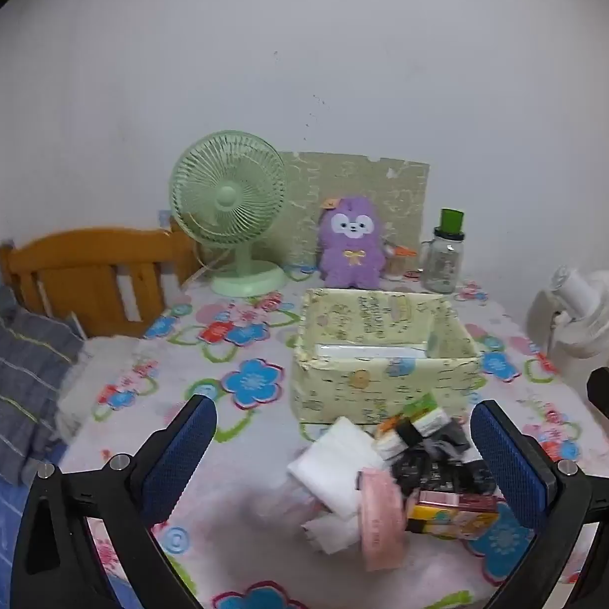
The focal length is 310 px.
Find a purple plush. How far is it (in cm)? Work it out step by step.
Position in the image: (354, 257)
Endpoints: (321, 244), (381, 242)
Size in pixels = √((381 − 321)² + (244 − 242)²) = 60 px
Real size ≈ 13.1 cm
Depth = focal length × real size / size in pixels = 310 × 13.1 / 60 = 67.7 cm
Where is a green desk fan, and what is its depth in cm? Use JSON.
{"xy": [227, 181], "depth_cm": 44.7}
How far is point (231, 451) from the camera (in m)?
0.285
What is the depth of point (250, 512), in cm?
22.6
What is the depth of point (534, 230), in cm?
76.0
